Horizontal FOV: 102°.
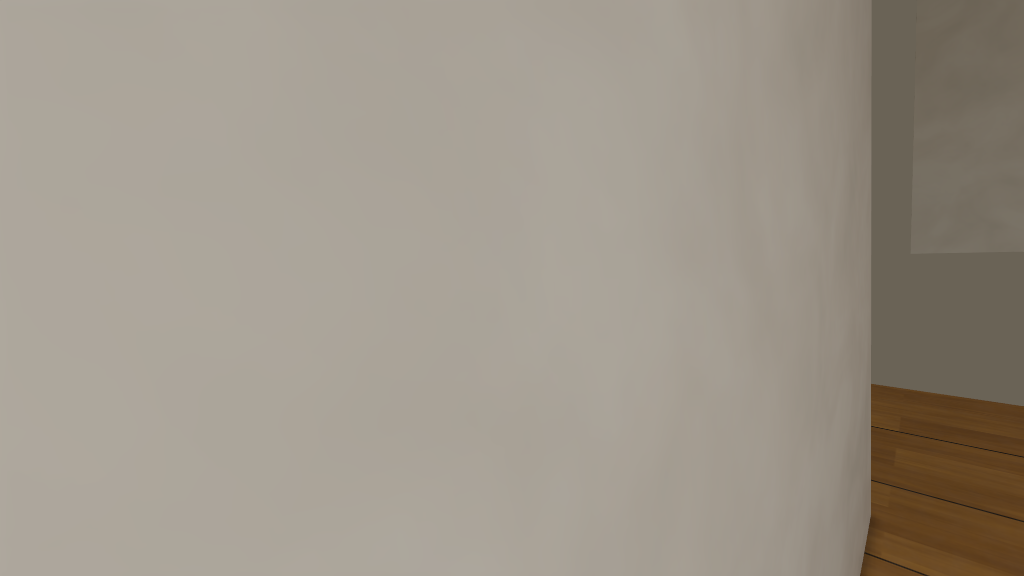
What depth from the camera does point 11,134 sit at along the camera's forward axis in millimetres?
99

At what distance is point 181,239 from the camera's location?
12.2cm

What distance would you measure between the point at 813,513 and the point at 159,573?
3.323ft

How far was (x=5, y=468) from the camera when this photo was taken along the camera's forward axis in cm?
10.0

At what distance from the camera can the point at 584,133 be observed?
0.839 feet

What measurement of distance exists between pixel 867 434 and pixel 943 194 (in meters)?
3.704

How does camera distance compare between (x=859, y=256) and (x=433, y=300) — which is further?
(x=859, y=256)

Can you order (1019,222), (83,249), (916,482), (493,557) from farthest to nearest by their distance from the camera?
(1019,222)
(916,482)
(493,557)
(83,249)

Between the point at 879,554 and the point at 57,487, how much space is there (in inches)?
82.33

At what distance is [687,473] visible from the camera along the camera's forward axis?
1.245 ft

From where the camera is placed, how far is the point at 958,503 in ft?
5.078

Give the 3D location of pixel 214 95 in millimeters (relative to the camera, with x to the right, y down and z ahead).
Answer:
(-89, -58, 126)

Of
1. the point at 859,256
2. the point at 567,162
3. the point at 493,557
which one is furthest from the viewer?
the point at 859,256

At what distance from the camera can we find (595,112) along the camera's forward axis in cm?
26.3

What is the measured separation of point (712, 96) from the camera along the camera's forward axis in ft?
1.289

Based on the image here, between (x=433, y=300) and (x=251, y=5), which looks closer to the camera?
(x=251, y=5)

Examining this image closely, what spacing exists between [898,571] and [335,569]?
1.976 m

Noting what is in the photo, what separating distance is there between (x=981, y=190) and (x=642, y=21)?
5.071 meters

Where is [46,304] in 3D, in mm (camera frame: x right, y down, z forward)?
(-115, 4, 104)

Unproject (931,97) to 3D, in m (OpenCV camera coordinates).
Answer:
(3.546, -1.610, 3.560)

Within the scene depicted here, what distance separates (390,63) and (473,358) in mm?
130

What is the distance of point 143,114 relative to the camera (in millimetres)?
115

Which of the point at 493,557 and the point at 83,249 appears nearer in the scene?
the point at 83,249
